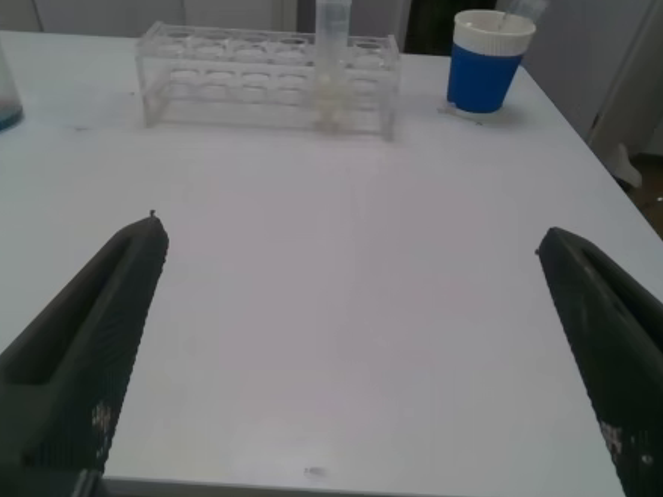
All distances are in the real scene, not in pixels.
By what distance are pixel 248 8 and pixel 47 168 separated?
0.854 m

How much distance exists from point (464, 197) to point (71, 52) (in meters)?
0.509

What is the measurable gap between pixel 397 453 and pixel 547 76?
159.4cm

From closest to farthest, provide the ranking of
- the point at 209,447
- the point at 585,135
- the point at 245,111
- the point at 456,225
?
the point at 209,447 → the point at 456,225 → the point at 245,111 → the point at 585,135

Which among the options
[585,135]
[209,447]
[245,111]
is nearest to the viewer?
[209,447]

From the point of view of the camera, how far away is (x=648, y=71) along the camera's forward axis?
1.559 meters

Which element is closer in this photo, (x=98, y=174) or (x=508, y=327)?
(x=508, y=327)

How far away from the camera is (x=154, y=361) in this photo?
0.868 ft

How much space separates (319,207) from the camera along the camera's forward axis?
0.386m

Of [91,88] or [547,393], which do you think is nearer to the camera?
[547,393]

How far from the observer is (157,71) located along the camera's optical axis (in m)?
0.459

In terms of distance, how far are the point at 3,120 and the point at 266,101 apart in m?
0.247

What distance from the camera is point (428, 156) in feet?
1.508

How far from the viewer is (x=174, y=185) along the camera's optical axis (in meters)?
0.398

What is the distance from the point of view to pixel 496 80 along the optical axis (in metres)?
0.496

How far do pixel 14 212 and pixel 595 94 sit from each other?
164.7 cm

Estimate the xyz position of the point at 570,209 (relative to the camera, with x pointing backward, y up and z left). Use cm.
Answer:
(-40.8, 3.2, -19.5)

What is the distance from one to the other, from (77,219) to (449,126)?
14.17 inches

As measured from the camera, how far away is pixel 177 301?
299mm

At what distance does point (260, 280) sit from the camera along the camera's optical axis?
31.8 centimetres

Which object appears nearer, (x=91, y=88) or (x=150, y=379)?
(x=150, y=379)

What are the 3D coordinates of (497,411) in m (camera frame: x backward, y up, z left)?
(-0.256, -0.085, -0.086)

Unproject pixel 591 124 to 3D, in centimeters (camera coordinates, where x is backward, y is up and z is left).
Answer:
(-159.5, 39.4, -82.7)
